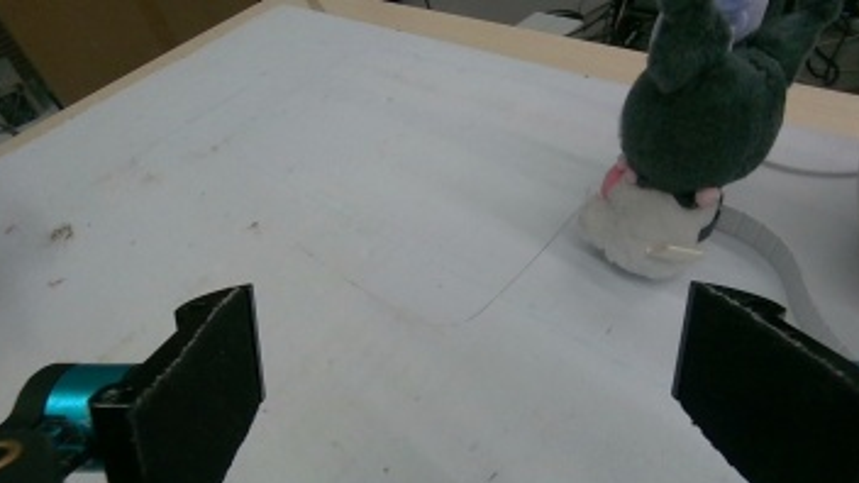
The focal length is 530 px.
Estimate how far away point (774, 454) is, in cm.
7.8
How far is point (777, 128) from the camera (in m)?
0.210
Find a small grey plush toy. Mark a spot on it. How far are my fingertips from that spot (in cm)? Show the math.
Where the fingertips would meet: at (453, 323), depth: about 11.2 cm
Small grey plush toy: at (704, 103), depth: about 19.9 cm
Forward = object depth - fingertip depth = 19.9 - 11.2 = 8.7 cm
Right of the fingertips: about 10.2 cm
Down from the fingertips: about -7.8 cm
Total distance = sqrt(forward^2 + right^2 + down^2) = sqrt(8.7^2 + 10.2^2 + (-7.8)^2) = 15.5 cm
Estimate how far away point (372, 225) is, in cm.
32.2
